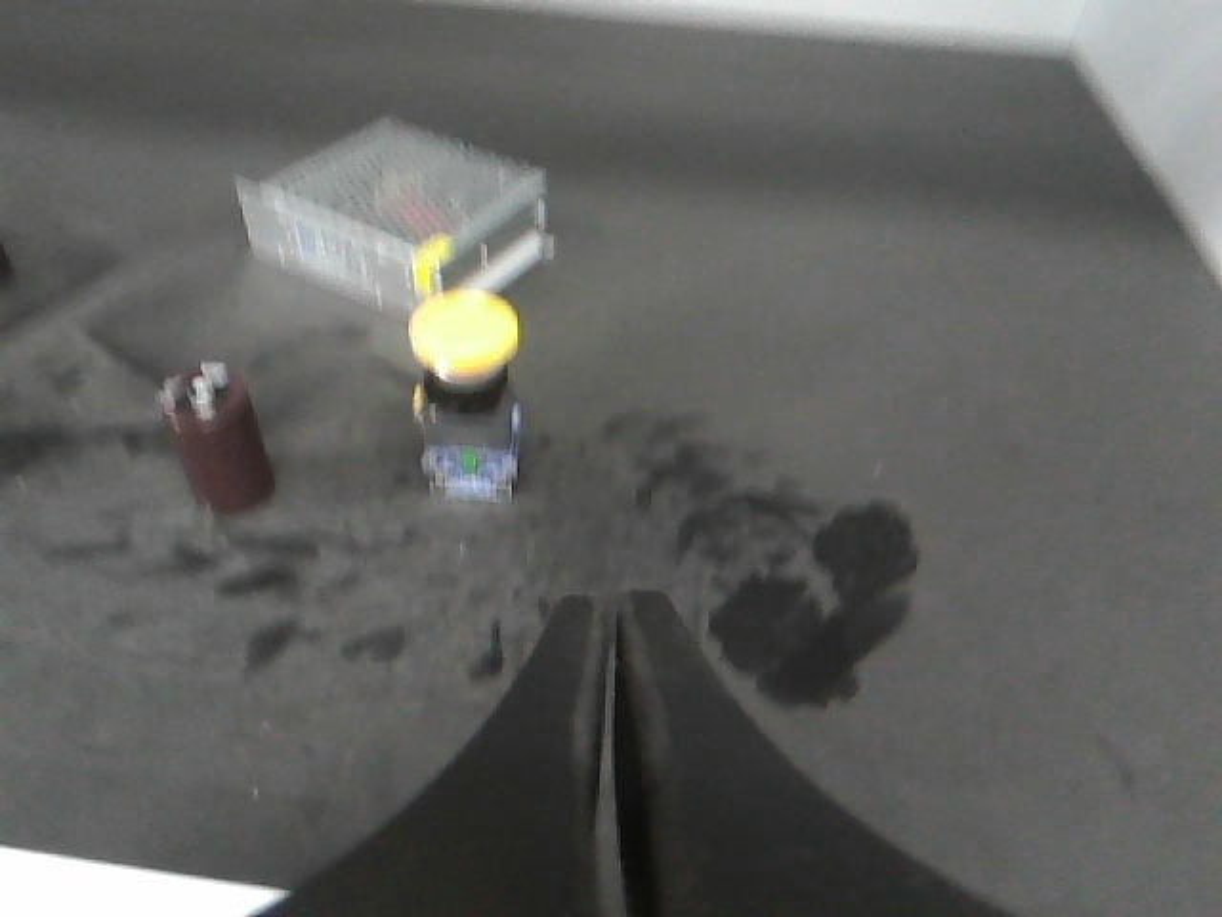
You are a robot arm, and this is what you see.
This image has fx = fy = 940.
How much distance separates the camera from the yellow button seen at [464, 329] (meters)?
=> roughly 0.338 meters
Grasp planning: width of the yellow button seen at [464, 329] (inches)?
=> roughly 1.5 inches
